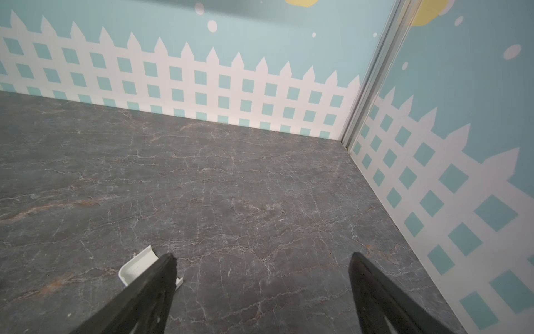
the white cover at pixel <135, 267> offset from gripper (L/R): Left: 13.1 cm.
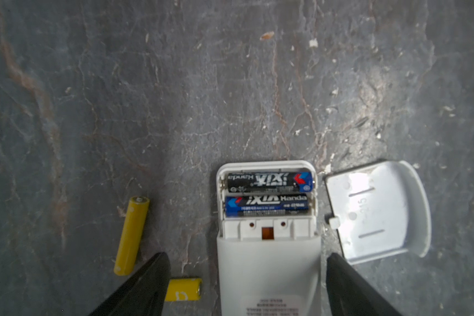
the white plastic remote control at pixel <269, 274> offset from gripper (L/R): Right: 1.3 cm.
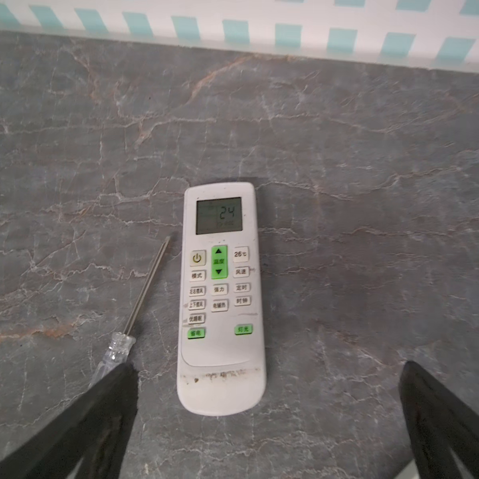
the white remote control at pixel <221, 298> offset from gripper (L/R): Left: 3.0 cm.
